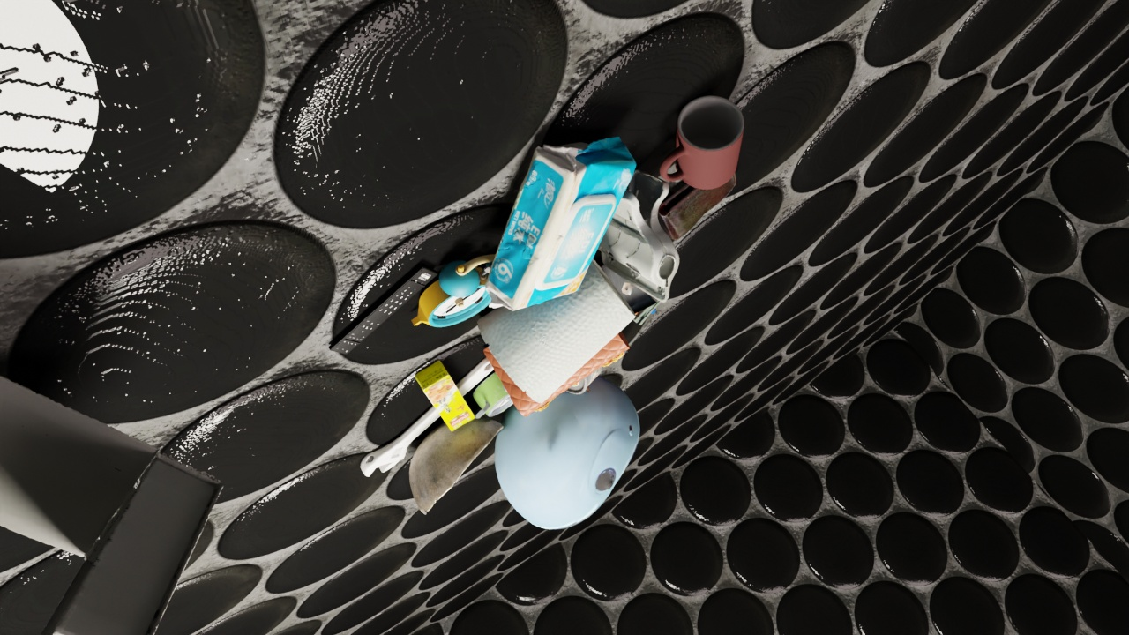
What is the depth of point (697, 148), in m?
0.890
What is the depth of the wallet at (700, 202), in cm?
109.5
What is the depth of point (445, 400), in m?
1.105
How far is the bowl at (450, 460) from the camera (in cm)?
123.8
